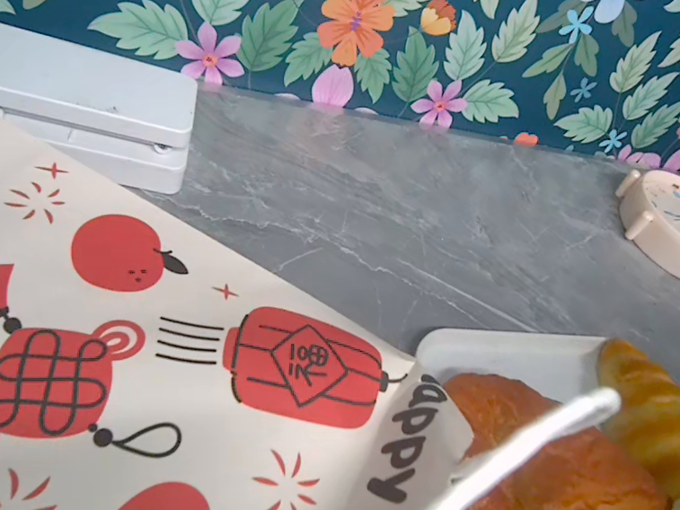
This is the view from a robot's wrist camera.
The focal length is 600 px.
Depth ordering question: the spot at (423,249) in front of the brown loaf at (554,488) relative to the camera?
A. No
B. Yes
A
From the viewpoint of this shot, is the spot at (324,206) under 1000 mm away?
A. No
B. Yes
B
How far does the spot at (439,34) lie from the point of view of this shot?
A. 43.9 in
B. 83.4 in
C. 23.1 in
C
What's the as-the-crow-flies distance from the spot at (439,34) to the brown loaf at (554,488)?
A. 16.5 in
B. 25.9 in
A
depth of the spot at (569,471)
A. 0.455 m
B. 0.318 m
B
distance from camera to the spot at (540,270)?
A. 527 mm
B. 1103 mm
A
